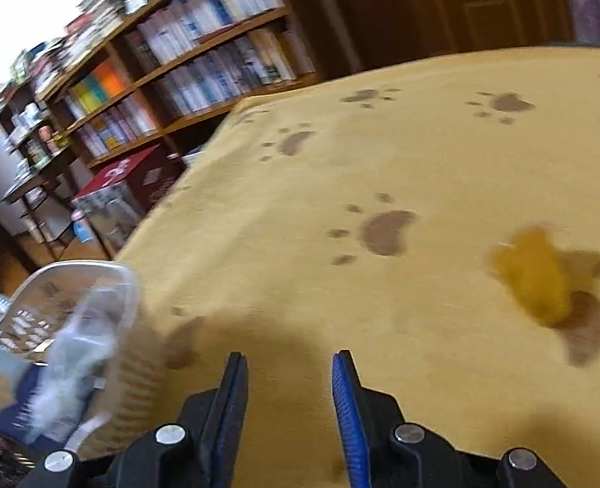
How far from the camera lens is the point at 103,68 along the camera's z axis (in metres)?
1.53

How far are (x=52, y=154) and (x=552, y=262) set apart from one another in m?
2.61

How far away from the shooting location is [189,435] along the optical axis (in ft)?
0.25

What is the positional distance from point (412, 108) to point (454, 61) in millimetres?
125

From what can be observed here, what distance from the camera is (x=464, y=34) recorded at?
1.05 metres

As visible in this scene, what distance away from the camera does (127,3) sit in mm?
1183

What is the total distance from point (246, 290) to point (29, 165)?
10.369ft

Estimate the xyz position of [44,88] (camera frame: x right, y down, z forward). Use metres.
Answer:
(-1.411, -0.895, 1.620)

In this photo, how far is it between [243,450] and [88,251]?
2810mm

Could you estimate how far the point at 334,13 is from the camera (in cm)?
116.6

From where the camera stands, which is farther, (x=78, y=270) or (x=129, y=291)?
(x=78, y=270)

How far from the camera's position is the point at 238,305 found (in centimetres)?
25.6

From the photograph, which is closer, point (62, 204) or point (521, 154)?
point (521, 154)

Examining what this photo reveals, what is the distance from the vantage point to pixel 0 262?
3270mm

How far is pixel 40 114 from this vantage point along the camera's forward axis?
2.03 meters

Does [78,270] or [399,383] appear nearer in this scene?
[399,383]

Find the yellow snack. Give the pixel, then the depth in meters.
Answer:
(535, 274), 0.153 meters

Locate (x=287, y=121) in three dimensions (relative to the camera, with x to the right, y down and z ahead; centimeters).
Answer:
(-1.4, -14.7, 43.4)
